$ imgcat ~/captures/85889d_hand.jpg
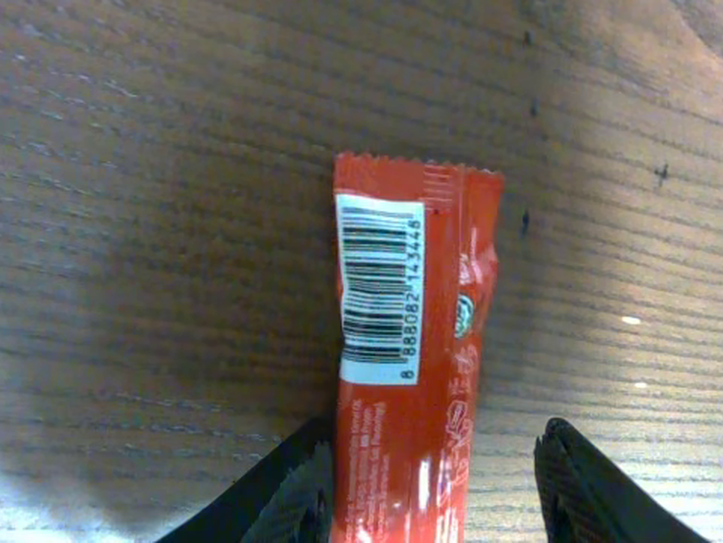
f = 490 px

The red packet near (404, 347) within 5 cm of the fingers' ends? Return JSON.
{"answer": true}
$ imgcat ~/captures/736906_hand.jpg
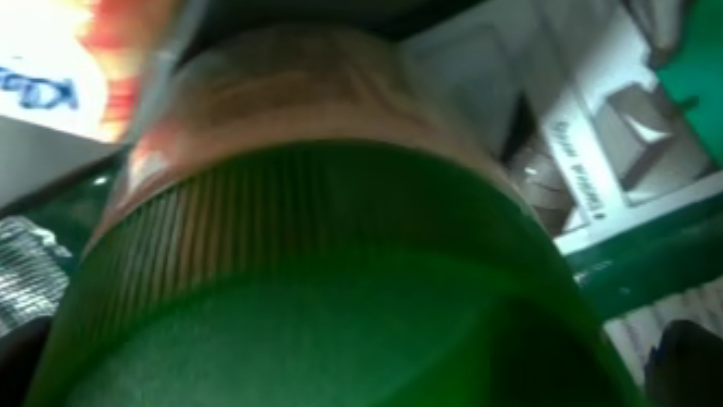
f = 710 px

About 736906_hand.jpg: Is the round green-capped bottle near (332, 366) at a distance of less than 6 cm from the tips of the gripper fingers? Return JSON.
{"answer": true}
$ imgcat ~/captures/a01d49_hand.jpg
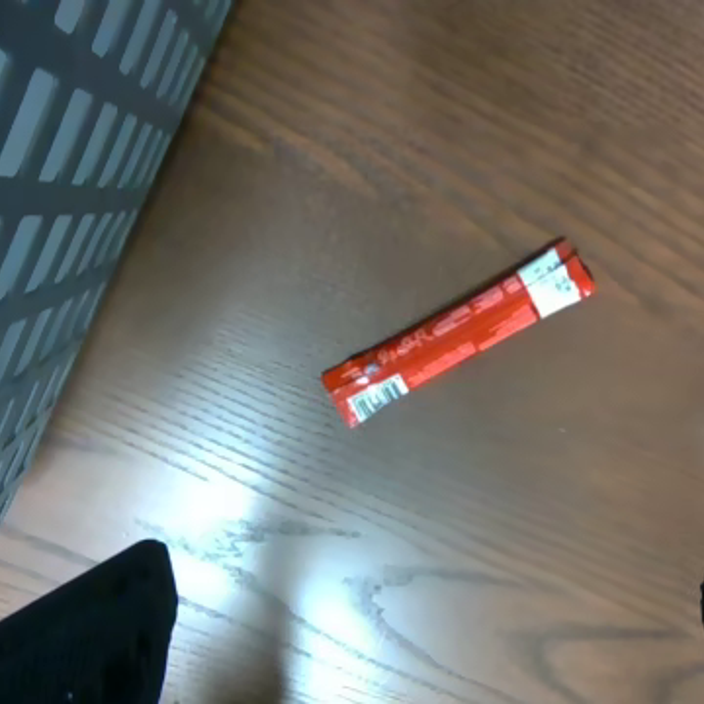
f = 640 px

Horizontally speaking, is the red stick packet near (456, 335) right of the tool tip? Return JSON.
{"answer": true}
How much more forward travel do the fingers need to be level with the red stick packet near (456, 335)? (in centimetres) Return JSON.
{"answer_cm": 24.8}
